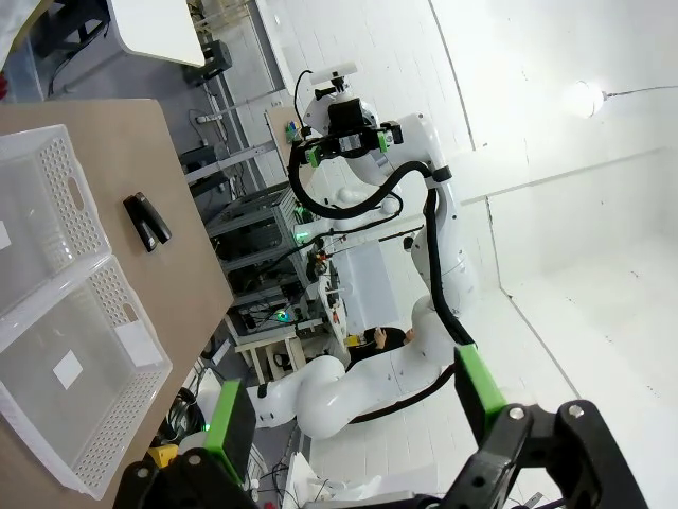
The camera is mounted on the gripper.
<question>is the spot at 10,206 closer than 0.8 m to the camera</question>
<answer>Yes</answer>
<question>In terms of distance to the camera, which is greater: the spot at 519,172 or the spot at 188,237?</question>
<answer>The spot at 519,172</answer>
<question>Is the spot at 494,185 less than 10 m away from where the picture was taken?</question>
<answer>Yes</answer>
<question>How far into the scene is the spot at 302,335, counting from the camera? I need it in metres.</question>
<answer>3.14 m</answer>
